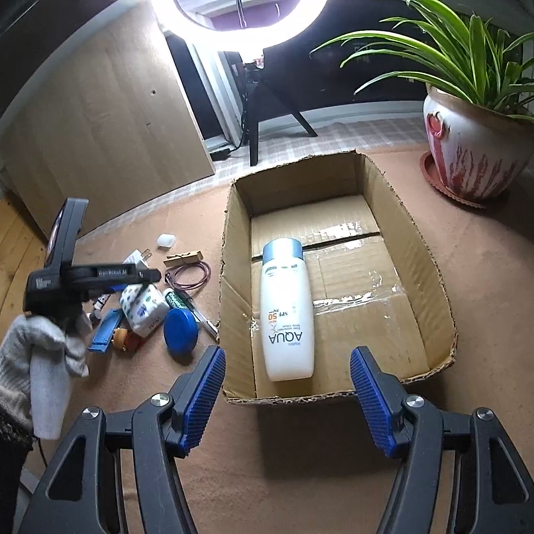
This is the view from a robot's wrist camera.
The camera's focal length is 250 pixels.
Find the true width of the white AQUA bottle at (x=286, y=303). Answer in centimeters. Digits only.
4.5
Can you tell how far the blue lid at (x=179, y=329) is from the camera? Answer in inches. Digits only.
9.5
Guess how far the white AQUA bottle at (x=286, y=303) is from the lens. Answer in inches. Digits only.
8.5
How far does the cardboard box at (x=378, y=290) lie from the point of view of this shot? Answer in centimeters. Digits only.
23.7
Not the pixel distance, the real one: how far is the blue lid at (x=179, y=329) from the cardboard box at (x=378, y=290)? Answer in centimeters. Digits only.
20.3
